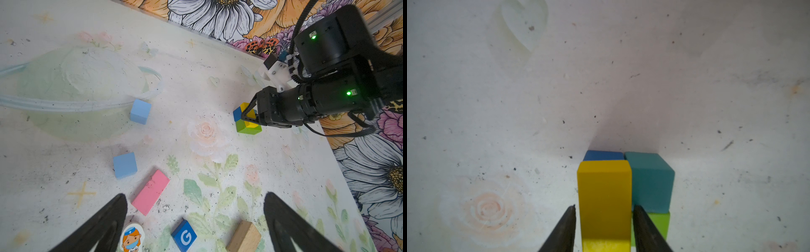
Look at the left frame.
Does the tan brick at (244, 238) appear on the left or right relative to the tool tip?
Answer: Right
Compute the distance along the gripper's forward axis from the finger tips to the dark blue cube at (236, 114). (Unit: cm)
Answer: 29.1 centimetres
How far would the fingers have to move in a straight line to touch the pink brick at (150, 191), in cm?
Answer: 16.3 centimetres
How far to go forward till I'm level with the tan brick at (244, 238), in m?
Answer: 0.075 metres
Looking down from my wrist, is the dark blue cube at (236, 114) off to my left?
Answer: No
